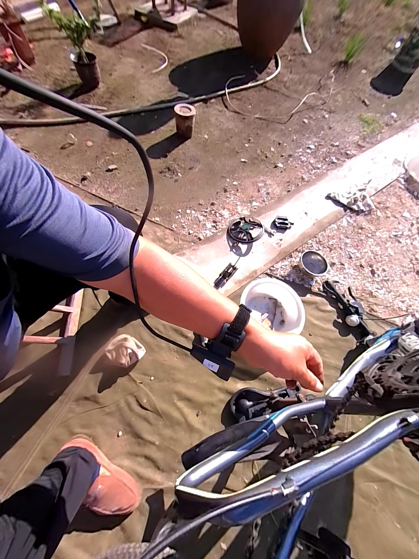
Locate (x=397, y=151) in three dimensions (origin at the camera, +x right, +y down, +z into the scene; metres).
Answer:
(1.231, -0.837, 1.265)

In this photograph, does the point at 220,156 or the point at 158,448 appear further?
the point at 220,156

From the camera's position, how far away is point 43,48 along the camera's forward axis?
5.356 ft

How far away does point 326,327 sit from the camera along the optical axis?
81.1cm

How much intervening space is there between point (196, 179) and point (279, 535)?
4.221 feet

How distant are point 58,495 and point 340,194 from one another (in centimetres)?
157.4

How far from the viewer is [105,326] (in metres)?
0.750

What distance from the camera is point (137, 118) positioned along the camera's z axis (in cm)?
141.1

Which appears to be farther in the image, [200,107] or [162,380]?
[200,107]

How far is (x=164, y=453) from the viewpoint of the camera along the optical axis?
1.958 ft

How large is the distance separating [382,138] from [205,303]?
1881 mm

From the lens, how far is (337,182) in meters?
1.154

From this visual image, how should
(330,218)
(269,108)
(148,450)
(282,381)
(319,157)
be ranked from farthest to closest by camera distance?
(269,108)
(319,157)
(330,218)
(282,381)
(148,450)

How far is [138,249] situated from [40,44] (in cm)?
271.2

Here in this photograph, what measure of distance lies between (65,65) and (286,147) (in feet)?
6.109

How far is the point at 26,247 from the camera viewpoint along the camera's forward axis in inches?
7.16

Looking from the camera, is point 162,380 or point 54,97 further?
point 54,97

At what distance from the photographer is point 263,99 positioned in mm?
1408

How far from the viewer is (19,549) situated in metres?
0.288

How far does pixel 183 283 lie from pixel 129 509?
0.688 meters

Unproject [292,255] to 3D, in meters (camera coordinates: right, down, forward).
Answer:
(0.406, -0.116, 0.947)

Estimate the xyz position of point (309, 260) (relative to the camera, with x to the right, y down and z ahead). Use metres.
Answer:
(0.469, -0.090, 0.908)

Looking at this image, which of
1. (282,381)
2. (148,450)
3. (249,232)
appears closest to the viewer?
(148,450)
